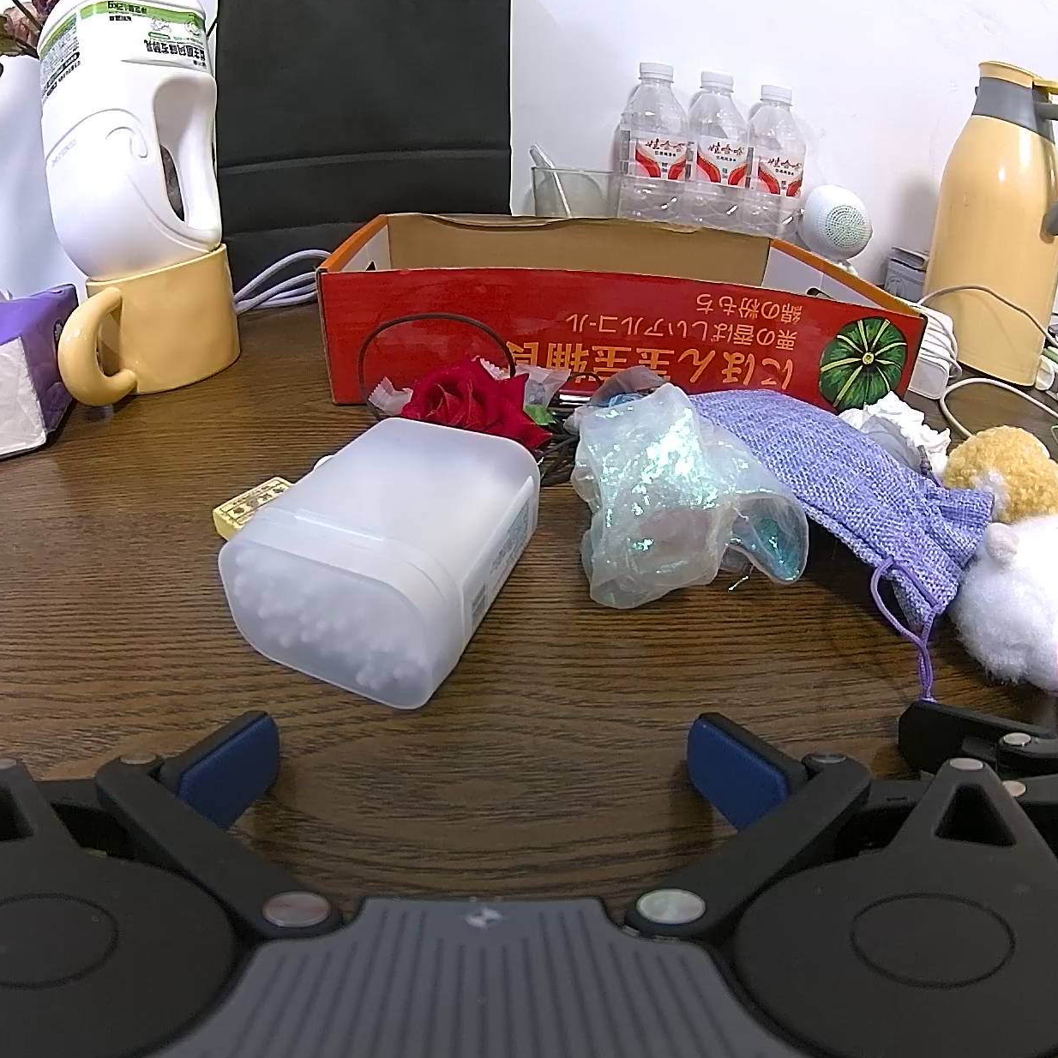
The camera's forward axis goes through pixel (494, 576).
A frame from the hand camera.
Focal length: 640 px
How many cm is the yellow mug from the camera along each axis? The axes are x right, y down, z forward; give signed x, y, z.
(-18.7, -13.7, 32.1)

